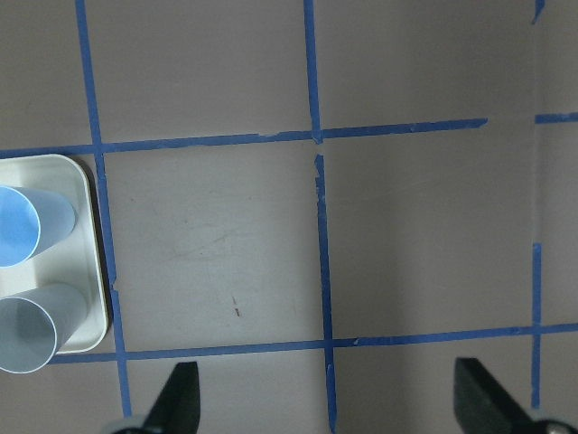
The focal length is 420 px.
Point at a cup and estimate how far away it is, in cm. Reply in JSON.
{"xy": [37, 321], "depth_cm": 45.7}
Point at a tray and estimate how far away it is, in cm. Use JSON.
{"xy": [70, 262], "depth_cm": 47.0}
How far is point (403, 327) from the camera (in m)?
0.483
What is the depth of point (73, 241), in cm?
46.8
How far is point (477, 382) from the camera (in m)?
0.127
